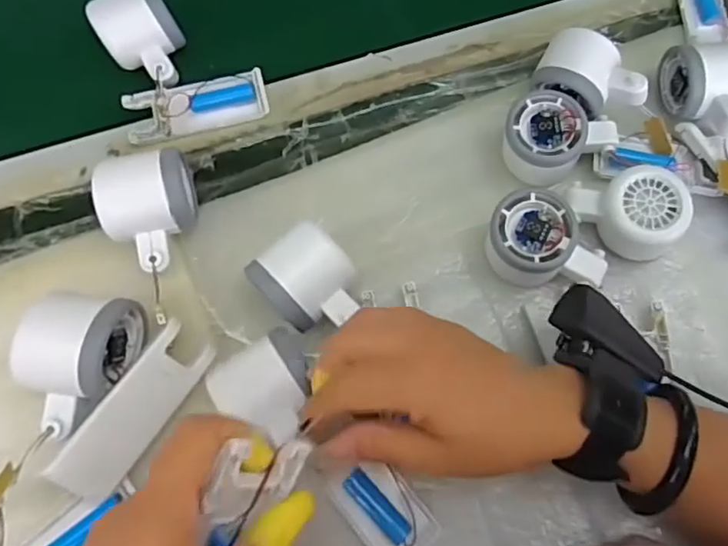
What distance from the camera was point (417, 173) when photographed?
0.44 meters

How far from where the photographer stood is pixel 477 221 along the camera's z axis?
16.89 inches

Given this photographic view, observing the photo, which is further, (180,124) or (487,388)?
(180,124)

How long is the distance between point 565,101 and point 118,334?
332 millimetres

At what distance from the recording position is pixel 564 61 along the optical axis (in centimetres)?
40.7

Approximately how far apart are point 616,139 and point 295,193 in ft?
0.80

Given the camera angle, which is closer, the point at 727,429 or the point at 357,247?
the point at 727,429

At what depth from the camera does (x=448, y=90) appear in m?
0.47

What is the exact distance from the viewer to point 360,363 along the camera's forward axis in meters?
0.32

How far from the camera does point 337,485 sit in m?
0.40

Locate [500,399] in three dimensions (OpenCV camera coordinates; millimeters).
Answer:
(72, 63, 316)

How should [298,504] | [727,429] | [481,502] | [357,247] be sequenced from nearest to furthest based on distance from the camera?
[298,504], [727,429], [481,502], [357,247]

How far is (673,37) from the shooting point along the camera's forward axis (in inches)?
18.08

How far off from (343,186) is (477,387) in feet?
0.64

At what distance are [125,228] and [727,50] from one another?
1.510 feet

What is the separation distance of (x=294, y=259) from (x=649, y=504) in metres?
0.25

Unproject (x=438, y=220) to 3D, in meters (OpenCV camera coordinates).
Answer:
(0.056, -0.040, 0.434)

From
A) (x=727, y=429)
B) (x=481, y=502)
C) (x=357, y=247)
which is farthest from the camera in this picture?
(x=357, y=247)

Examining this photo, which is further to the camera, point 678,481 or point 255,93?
point 255,93

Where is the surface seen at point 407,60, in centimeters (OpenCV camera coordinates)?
(3.7, -18.1, 48.6)

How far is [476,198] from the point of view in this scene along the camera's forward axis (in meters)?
0.43

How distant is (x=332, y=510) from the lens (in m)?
0.40

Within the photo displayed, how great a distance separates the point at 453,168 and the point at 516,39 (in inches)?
5.62
